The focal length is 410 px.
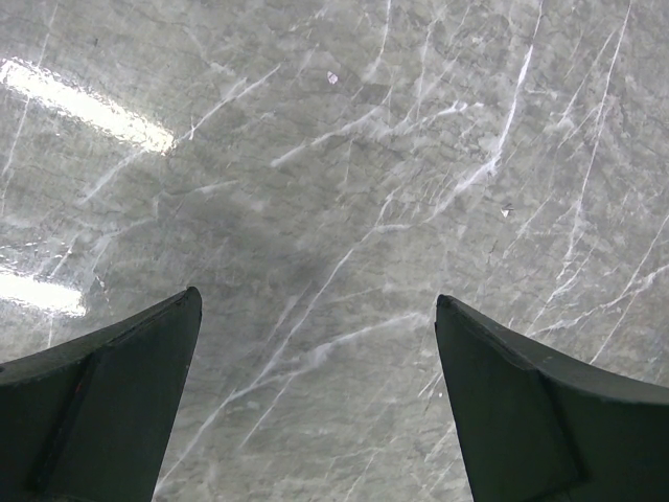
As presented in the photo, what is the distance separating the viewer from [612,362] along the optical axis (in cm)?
43.1

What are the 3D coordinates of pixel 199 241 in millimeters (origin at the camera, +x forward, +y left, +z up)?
(237, 77, 7)

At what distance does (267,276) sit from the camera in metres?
0.257

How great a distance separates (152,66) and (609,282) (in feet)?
1.437

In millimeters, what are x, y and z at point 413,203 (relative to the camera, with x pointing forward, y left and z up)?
(293, -57, 36)

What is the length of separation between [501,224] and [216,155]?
0.747 ft

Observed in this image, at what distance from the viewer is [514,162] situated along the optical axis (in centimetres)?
32.5

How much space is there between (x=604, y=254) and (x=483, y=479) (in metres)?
0.374

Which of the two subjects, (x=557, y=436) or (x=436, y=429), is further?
(x=436, y=429)

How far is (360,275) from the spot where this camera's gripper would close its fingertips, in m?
0.138

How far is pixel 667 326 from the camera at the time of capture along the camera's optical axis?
46.4cm

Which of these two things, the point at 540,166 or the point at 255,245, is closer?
the point at 255,245

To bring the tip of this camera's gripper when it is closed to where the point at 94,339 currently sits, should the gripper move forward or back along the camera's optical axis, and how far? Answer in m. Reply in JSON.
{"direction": "back", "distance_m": 0.052}

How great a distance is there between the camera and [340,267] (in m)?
0.277

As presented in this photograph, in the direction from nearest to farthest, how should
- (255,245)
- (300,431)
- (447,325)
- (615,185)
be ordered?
(447,325) → (255,245) → (300,431) → (615,185)

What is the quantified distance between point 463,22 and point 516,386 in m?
0.280

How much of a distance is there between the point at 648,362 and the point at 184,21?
1.840 feet

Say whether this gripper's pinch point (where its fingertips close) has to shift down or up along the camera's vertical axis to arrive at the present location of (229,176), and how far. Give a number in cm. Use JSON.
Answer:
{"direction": "up", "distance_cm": 6.3}

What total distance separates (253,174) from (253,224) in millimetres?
30

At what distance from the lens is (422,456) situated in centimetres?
34.1

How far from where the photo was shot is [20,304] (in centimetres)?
20.6

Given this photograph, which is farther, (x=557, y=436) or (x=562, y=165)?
(x=562, y=165)

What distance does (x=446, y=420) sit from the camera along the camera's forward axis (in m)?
0.345

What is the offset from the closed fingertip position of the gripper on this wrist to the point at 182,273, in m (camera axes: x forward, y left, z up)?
(0.087, 0.081, 0.006)

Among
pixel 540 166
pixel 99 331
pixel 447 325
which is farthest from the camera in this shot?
pixel 540 166

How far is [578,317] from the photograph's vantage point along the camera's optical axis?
1.294 feet

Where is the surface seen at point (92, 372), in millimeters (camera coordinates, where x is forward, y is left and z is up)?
(84, 50, -25)
